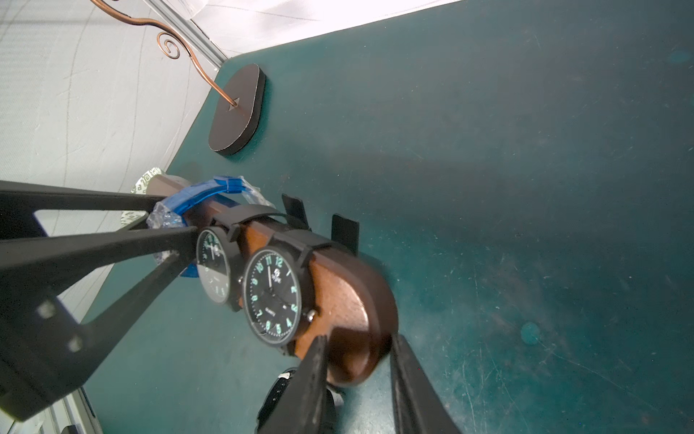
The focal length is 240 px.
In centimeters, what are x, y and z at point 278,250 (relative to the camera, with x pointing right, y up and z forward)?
(-3.3, -1.6, 10.4)

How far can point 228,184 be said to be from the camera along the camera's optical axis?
0.568 feet

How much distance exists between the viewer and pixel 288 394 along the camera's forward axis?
6.5 cm

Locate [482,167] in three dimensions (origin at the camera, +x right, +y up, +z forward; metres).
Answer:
(0.131, 0.042, 0.251)

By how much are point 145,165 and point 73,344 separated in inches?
25.48

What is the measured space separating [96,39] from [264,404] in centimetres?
70.6

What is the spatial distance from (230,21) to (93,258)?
2.146ft

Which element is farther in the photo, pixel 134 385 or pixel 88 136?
pixel 88 136

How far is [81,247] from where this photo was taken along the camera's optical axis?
0.336ft

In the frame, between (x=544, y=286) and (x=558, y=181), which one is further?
(x=558, y=181)

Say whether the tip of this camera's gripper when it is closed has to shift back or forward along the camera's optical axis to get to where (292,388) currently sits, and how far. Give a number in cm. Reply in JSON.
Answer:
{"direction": "back", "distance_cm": 2.8}

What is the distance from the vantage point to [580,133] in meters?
0.221

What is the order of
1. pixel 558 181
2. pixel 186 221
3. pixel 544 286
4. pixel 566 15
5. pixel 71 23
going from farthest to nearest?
1. pixel 71 23
2. pixel 566 15
3. pixel 558 181
4. pixel 544 286
5. pixel 186 221

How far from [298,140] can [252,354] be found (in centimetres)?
29.8

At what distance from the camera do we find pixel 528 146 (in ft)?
0.780

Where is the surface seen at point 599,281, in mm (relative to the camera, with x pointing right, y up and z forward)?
(181, -49, 180)

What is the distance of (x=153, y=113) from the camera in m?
0.582

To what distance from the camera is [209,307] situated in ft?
1.170

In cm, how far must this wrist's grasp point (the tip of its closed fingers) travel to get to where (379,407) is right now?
16.4

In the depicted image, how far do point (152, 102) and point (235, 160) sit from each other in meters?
0.309

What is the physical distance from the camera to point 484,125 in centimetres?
26.7

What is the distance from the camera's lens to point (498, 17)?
0.314 meters

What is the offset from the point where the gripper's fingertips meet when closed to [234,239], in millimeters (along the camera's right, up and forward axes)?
(-63, 37, 31)

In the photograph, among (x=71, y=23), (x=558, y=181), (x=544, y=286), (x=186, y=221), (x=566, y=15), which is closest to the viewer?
(x=186, y=221)

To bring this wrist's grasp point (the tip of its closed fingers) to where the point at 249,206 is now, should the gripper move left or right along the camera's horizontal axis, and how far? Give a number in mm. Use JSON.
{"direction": "left", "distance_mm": 63}

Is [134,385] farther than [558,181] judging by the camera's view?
Yes

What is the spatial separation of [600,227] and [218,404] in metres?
0.419
